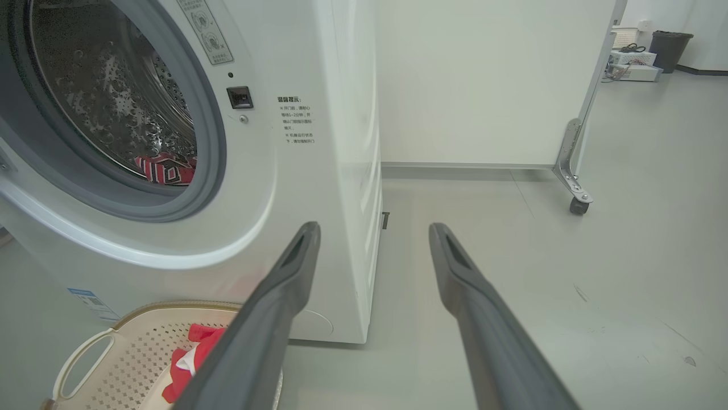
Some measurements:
[INFO] depth offset the point at column 405, row 183 relative to the point at column 214, row 65 (mm): 721
[INFO] the point at column 133, row 349 z distance from camera (mm): 446
[INFO] the point at column 590, row 377 observed depth (mm): 444
